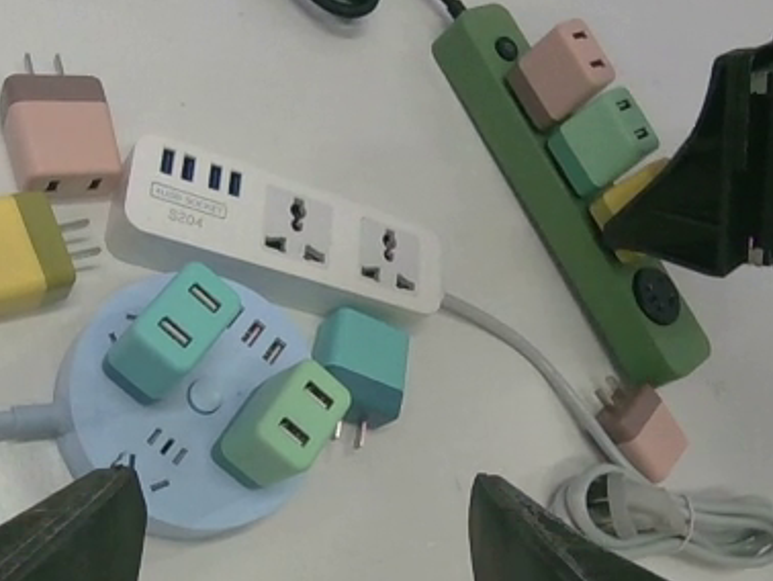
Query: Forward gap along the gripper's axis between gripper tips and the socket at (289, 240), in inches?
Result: Approximately 7.8 inches.
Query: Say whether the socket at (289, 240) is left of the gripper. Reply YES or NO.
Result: YES
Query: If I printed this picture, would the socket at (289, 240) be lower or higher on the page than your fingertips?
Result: The socket at (289, 240) is higher in the picture.
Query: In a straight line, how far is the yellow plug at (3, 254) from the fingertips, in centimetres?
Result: 20.4 centimetres in a straight line.
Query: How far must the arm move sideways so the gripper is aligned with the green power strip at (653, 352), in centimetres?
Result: Best guess: 18.6 centimetres right.
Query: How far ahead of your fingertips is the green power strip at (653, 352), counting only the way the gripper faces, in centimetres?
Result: About 22.4 centimetres along the axis.
